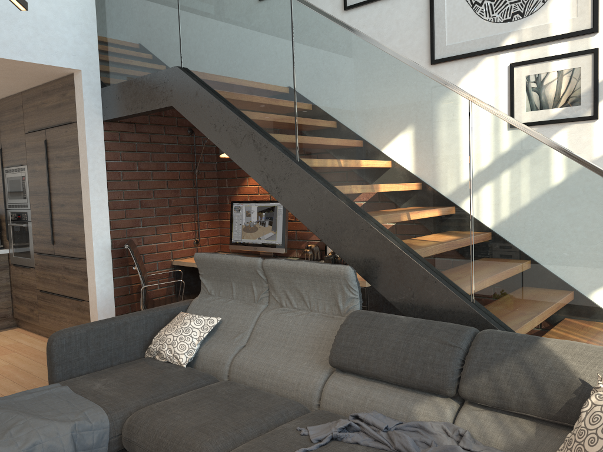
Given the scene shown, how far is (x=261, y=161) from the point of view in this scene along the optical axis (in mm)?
3198

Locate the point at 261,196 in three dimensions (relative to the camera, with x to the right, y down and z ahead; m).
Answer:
(-0.37, -0.28, 4.92)

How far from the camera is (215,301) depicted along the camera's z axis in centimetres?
334

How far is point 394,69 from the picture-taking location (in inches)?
102

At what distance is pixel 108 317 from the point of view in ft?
14.6

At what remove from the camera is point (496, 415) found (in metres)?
1.99

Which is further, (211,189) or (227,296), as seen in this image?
(211,189)

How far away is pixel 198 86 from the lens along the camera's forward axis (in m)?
3.53

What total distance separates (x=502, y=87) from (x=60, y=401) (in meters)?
3.13

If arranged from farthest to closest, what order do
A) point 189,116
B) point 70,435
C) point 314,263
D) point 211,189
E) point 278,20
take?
point 211,189 > point 189,116 > point 278,20 > point 314,263 > point 70,435

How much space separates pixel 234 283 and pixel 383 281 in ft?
3.41

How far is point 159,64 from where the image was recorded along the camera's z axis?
12.7 feet

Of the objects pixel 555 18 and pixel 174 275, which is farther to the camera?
pixel 174 275

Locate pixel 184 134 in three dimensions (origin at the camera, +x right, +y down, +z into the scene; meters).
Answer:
(-1.12, -0.88, 4.99)

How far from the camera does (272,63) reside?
3130mm

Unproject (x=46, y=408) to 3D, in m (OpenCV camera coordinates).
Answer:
(-1.16, 0.83, 2.37)

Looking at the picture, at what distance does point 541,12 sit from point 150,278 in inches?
145

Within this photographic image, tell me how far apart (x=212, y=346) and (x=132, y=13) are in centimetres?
267

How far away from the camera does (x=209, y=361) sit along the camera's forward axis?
2.98 metres

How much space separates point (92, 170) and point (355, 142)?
2516 millimetres

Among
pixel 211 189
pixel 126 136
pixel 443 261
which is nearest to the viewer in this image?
pixel 443 261

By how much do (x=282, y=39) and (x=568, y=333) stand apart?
216 centimetres

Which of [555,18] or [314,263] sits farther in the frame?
[555,18]
